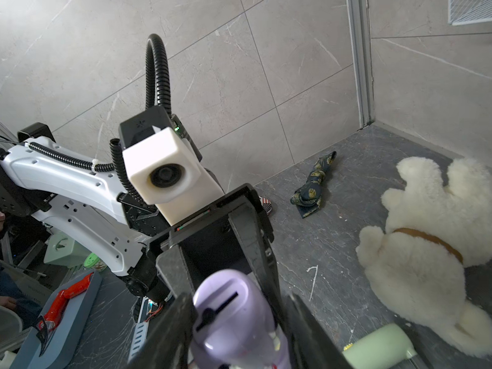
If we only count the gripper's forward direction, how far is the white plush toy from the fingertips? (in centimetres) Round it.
17 centimetres

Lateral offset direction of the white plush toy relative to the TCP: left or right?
right

